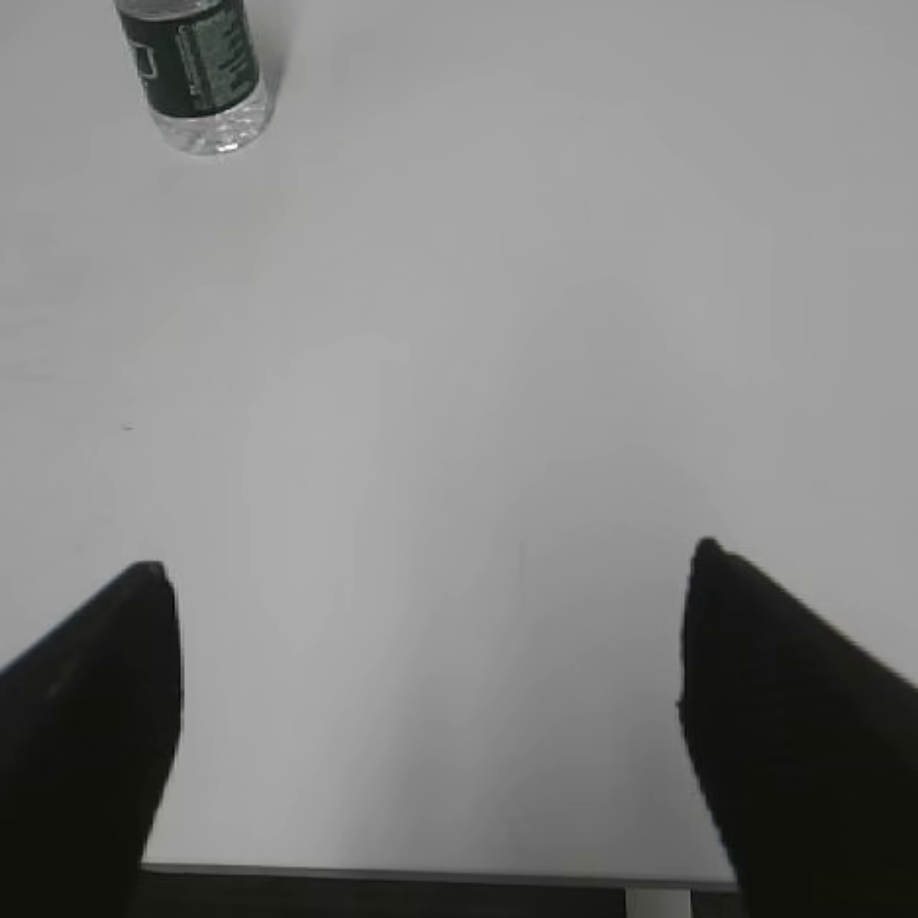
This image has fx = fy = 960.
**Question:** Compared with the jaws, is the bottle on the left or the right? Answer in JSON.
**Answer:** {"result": "left"}

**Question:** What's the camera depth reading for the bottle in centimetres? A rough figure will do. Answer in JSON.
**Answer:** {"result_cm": 44}

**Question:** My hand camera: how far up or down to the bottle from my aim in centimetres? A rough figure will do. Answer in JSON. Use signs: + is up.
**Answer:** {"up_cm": 5}

